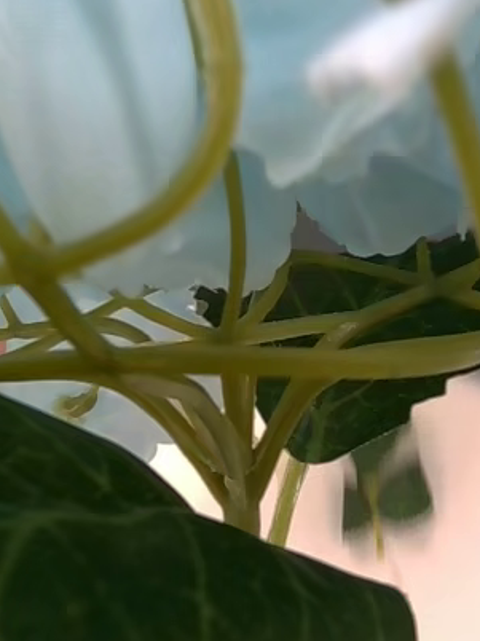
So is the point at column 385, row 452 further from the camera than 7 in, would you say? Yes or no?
yes
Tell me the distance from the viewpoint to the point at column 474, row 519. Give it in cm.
35.3 cm
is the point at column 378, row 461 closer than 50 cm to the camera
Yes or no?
yes
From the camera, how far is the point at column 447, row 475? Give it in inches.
14.7 in
